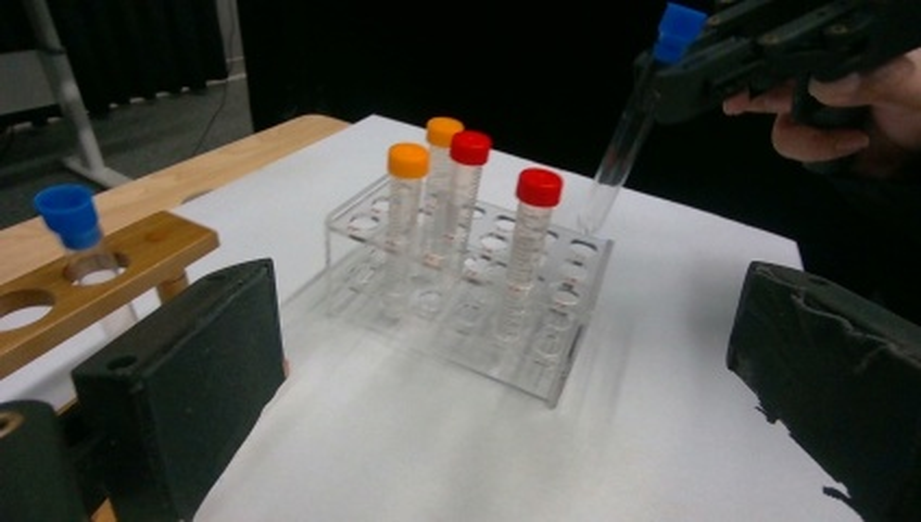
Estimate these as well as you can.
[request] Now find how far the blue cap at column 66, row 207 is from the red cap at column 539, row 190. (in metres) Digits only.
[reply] 0.181
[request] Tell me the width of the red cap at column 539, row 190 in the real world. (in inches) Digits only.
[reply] 0.8
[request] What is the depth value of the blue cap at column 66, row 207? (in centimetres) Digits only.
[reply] 16.4
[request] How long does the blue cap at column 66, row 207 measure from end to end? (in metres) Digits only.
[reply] 0.023
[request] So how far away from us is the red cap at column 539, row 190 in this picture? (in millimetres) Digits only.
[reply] 212
